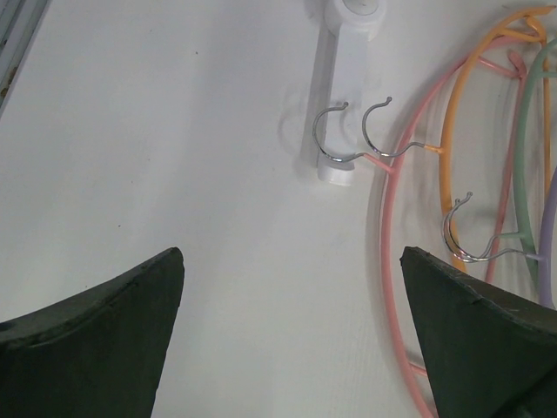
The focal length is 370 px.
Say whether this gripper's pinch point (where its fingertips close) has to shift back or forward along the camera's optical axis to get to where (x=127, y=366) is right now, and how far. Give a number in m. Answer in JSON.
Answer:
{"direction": "back", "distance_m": 0.047}

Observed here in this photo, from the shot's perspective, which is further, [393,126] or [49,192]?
[393,126]

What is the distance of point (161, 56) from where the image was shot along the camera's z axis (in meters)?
0.354

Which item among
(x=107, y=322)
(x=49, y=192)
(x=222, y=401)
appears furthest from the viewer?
(x=49, y=192)

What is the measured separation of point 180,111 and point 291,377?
0.246m

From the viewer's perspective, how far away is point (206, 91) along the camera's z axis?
348 millimetres

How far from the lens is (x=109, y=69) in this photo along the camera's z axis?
13.65 inches

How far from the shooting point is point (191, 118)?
340 millimetres

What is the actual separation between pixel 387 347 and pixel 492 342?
243 millimetres

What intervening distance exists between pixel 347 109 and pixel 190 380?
0.853 feet

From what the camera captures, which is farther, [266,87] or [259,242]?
[266,87]

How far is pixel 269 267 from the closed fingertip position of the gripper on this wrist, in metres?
0.166

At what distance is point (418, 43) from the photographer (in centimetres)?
38.0

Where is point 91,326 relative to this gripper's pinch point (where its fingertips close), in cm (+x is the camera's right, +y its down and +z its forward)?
(-4.7, 0.8, -6.5)

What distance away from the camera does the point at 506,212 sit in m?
0.341

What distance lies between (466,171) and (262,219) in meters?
0.200

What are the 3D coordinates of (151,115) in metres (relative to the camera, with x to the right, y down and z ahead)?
(-0.112, -0.083, 0.338)

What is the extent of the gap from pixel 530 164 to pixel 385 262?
7.30 inches

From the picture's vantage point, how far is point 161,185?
0.323 m

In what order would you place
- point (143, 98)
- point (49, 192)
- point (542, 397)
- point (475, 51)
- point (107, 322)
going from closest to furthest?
1. point (542, 397)
2. point (107, 322)
3. point (49, 192)
4. point (143, 98)
5. point (475, 51)

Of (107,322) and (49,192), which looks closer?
(107,322)

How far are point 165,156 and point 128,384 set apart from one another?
0.253 m

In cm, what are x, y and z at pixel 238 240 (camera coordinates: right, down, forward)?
(-3.3, 2.7, 31.6)

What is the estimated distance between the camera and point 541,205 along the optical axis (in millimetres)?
346

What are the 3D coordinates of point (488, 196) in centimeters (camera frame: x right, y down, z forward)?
(20.0, -1.2, 34.4)

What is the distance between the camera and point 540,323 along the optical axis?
0.070 m

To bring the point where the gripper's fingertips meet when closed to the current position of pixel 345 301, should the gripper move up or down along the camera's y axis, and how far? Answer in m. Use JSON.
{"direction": "down", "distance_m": 0.059}
